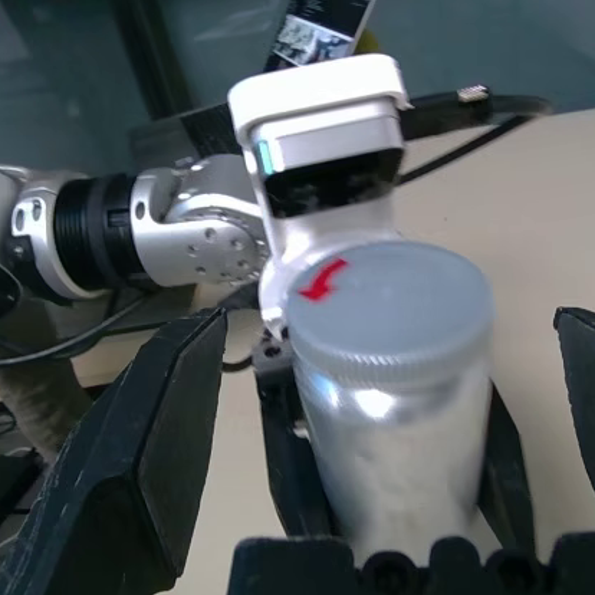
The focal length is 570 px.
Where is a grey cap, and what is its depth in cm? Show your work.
Location: (398, 311)
Endpoints: (288, 319), (492, 307)
Size in pixels = √((492 - 288)² + (319 - 307)²) = 204 px
Physical size ≈ 4.7 cm
Distance = focal length · physical size / size in pixels = 570 · 4.7 / 204 = 13.1 cm
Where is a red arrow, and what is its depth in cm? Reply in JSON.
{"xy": [321, 288], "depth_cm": 14.0}
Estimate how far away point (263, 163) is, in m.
0.15
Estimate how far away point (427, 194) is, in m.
0.59
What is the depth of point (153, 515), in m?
0.08
